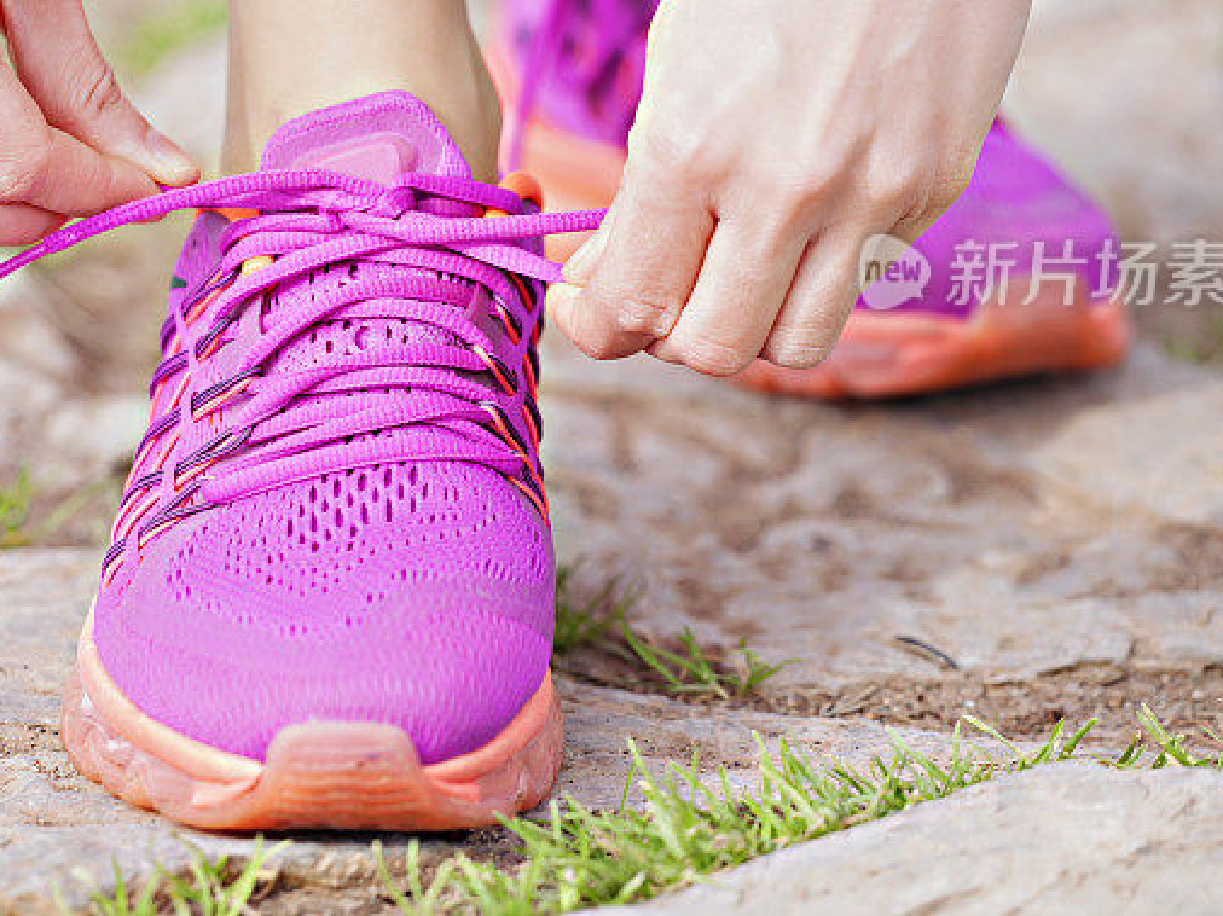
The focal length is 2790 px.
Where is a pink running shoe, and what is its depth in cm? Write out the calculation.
Position in the image: (334, 501)
Edge pixels: (291, 827), (378, 95)
Apparent size = √((378 − 291)² + (827 − 95)²) = 737 px
Physical size ≈ 15.0 cm
Distance from the camera = focal length × physical size / apparent size = 2790 × 15.0 / 737 = 56.8 cm
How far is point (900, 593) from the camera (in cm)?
66.4
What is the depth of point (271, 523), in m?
0.563
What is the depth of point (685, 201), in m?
0.531
